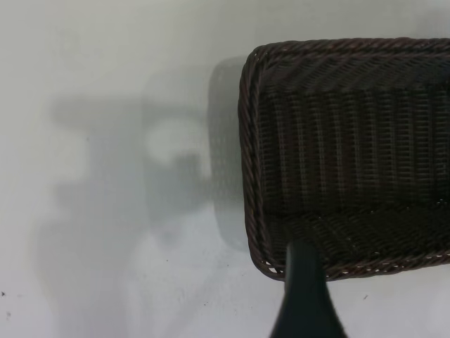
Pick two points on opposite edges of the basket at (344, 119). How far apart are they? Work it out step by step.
Real span ≈ 19.5 cm
Opposite edges: (344, 39), (344, 278)
Apparent span = 278 − 39 = 239 px
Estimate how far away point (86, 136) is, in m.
0.42
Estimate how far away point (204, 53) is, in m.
0.45
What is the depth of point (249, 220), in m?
0.36
